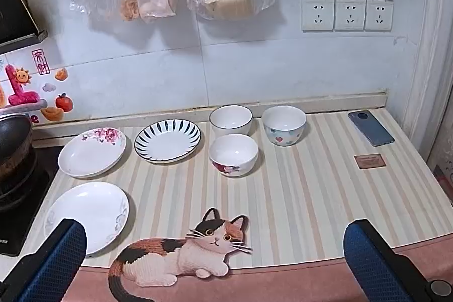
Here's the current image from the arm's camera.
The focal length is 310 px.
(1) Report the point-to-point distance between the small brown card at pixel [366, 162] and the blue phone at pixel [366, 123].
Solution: 15.2cm
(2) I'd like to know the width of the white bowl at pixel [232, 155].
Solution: 10.8cm
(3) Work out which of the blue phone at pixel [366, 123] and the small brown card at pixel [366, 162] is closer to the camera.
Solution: the small brown card
